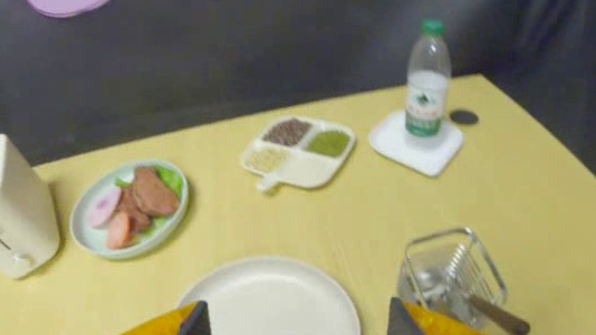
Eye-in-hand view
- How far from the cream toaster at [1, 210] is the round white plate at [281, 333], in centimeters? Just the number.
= 39.9
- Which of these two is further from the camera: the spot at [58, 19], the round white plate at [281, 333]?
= spot at [58, 19]
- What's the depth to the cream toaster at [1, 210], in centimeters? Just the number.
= 36.4
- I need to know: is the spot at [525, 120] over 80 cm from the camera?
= No
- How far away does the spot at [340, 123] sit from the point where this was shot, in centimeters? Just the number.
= 65.8
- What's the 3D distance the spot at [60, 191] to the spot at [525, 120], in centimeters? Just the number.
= 90.5
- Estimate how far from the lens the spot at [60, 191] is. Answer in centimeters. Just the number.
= 58.8
